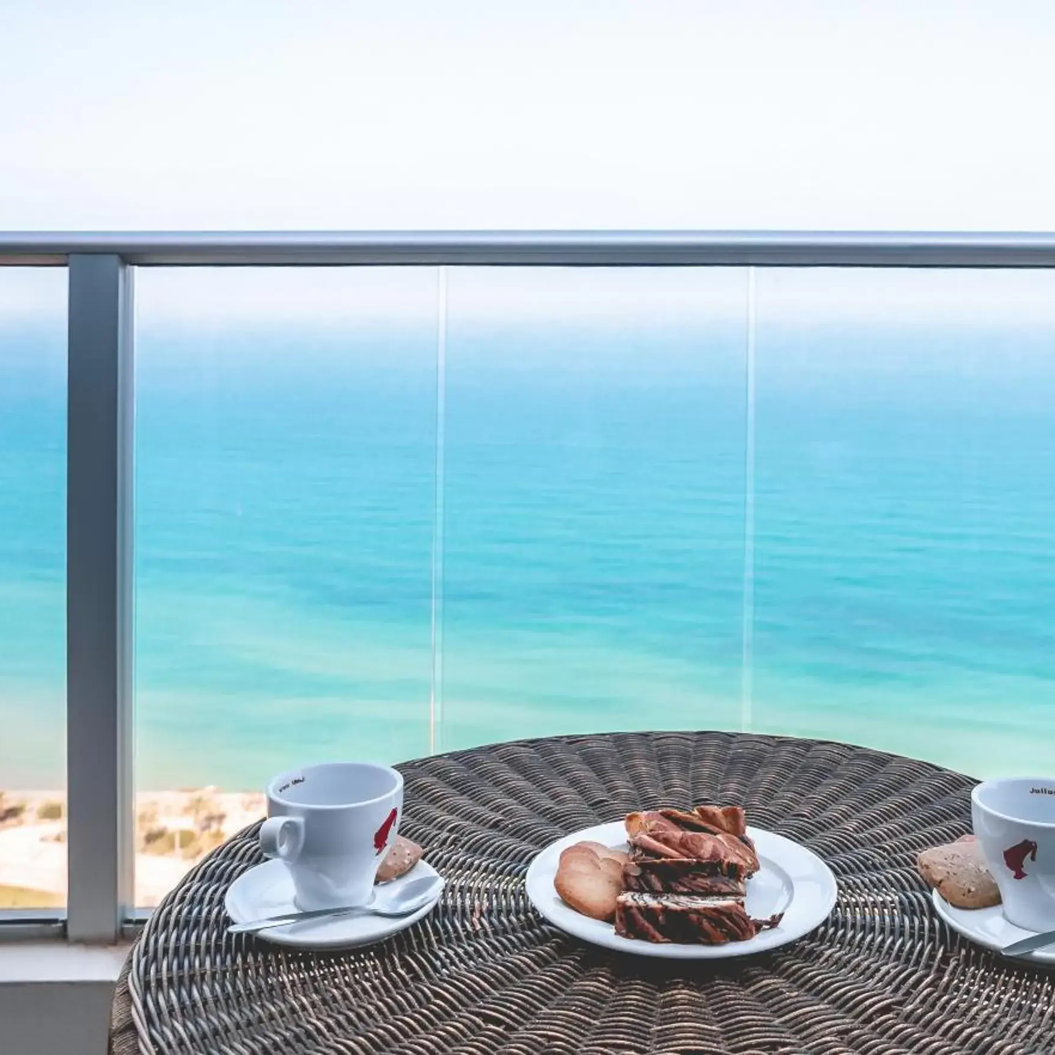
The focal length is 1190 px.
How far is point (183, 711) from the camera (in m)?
1.601
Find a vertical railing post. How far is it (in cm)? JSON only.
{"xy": [100, 592], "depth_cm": 150.3}
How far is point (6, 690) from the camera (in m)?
1.570
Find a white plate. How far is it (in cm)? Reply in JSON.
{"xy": [762, 896], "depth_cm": 84.7}
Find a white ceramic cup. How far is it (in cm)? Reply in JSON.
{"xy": [1051, 847], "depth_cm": 79.3}
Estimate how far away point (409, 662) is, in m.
1.627
